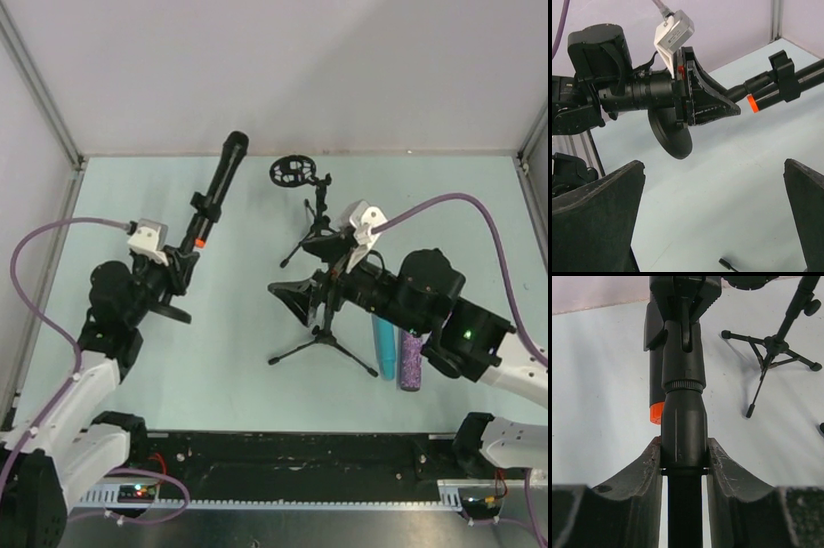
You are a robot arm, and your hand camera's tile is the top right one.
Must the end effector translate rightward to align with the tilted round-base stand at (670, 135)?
no

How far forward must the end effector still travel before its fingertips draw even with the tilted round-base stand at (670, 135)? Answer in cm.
15.6

